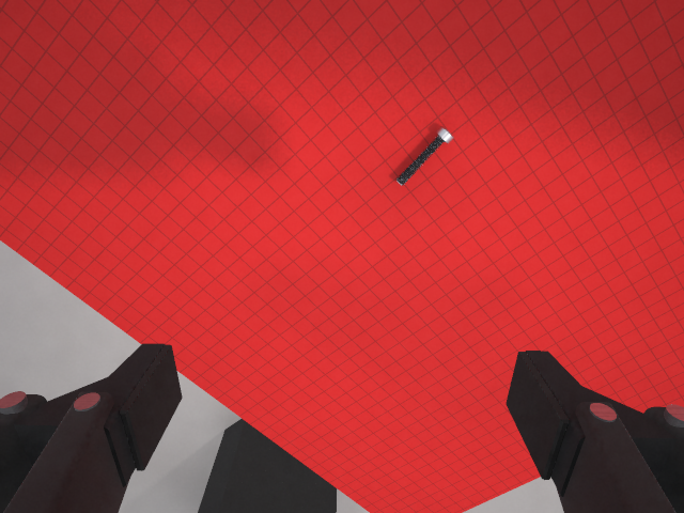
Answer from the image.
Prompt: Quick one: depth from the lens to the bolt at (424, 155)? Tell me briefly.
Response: Roughly 21 cm.

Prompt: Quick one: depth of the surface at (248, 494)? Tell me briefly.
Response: Roughly 128 cm.

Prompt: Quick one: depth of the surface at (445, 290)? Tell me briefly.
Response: Roughly 26 cm.

